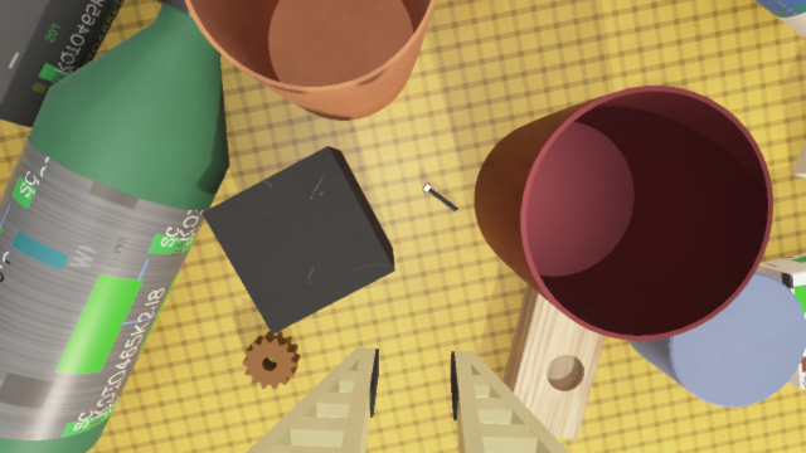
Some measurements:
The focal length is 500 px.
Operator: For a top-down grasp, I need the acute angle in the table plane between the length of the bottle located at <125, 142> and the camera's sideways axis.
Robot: 63 degrees.
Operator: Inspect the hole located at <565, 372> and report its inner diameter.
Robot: 1.8 centimeters.
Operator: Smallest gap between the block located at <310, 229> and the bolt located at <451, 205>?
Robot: 2.5 centimeters.
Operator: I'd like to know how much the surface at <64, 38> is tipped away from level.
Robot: 68 degrees.
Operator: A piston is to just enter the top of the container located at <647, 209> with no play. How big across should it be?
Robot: 7.6 centimeters.
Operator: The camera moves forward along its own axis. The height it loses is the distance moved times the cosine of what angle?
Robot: 7 degrees.
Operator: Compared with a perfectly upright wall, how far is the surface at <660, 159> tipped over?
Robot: 1 degree.
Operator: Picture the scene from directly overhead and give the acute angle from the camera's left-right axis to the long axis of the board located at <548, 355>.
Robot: 78 degrees.
